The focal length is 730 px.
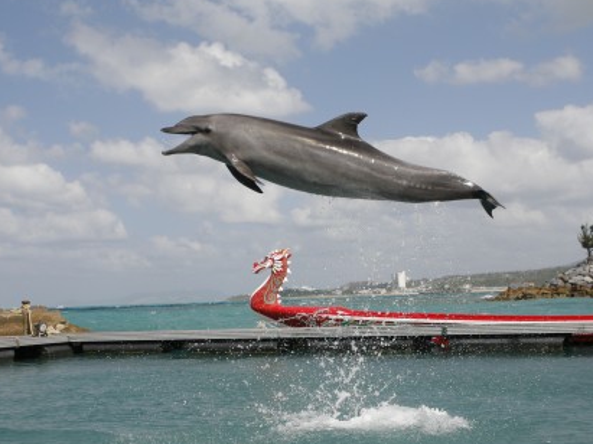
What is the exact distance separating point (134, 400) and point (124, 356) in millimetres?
11289

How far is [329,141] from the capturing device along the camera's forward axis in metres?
5.05

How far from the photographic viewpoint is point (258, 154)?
4.89 meters

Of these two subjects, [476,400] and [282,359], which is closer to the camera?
[476,400]

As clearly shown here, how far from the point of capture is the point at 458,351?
25.9 metres

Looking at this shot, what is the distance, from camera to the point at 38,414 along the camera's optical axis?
624 inches

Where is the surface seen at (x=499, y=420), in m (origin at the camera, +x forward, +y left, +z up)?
(13.47, -3.78, -3.69)

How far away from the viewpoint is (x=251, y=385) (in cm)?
1928

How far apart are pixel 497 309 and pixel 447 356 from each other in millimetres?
47423

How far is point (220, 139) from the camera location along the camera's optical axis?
16.3ft

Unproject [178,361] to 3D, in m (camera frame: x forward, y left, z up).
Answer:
(26.32, 4.26, -5.04)

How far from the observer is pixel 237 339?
2802cm

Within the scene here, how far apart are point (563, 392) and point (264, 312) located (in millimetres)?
14815

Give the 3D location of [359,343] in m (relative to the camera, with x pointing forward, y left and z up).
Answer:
(27.44, -2.40, -4.61)

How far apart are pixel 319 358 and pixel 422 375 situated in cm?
579

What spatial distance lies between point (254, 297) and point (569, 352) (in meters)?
11.9

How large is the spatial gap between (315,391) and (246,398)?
183 cm

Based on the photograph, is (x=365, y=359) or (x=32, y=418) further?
(x=365, y=359)

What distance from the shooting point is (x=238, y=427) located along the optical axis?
539 inches

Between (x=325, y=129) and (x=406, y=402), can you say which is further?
(x=406, y=402)

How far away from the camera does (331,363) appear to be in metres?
24.0

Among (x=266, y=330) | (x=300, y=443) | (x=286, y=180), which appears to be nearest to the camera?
(x=286, y=180)

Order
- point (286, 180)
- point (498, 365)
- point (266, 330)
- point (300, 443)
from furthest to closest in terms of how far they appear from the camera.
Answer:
point (266, 330) > point (498, 365) > point (300, 443) > point (286, 180)
